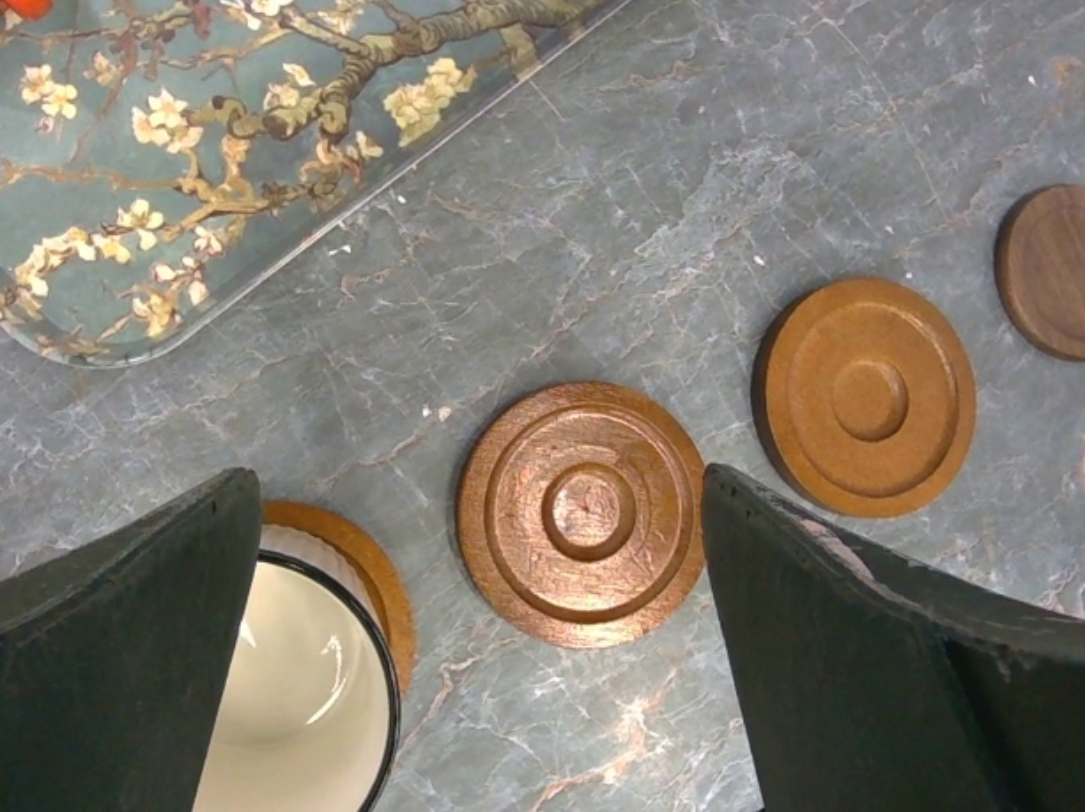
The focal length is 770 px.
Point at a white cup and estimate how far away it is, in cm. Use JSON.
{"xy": [310, 706], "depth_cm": 28.7}
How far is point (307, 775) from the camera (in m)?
0.242
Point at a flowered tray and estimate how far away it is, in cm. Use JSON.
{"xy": [123, 147], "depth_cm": 29.7}
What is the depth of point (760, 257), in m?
0.352
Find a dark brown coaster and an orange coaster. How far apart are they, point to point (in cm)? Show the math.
Dark brown coaster: at (581, 489), depth ≈ 31.9 cm
Orange coaster: at (862, 365), depth ≈ 34.9 cm
Difference across the image ≈ 14.3 cm
Depth difference = 34.9 - 31.9 = 3.0 cm
Distance = sqrt(difference across the image^2 + depth difference^2) = sqrt(14.3^2 + 3.0^2) = 14.6 cm
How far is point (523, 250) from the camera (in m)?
0.330
